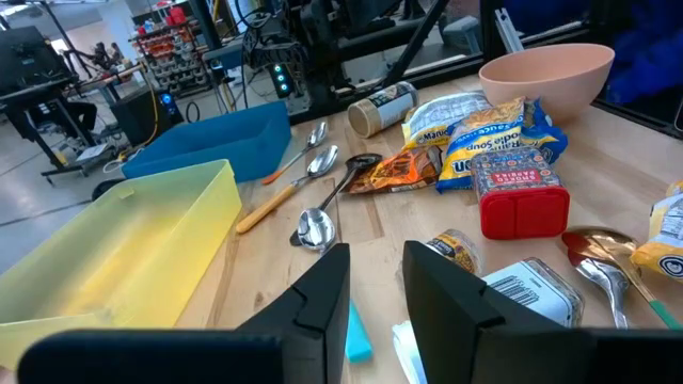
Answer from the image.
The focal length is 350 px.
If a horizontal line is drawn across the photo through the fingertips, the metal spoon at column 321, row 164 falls above it.
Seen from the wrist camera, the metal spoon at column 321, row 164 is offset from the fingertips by 44 mm to the left.
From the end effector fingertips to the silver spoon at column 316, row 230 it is 254 mm.
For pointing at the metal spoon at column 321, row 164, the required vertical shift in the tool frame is down.
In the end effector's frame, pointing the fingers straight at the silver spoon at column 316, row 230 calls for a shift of 40 mm to the left and 102 mm down.
